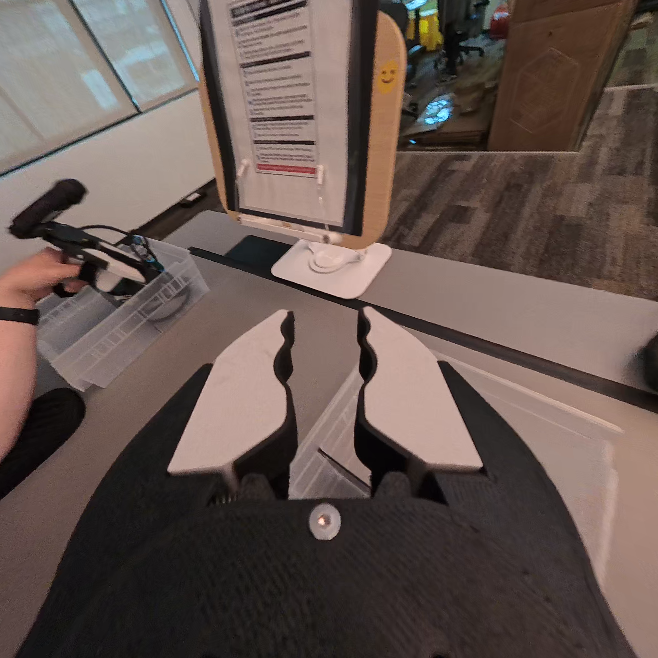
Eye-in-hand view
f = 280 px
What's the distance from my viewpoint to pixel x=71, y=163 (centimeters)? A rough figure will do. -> Maybe 217 centimeters.
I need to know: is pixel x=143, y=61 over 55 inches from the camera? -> yep
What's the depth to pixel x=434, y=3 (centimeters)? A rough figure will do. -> Estimated at 393 centimeters.
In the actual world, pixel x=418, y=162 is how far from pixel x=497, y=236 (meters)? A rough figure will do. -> Just about 1.22 meters.
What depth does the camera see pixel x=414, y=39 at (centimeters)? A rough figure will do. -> I'd say 383 centimeters.
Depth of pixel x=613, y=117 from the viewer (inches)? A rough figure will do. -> About 85 inches.
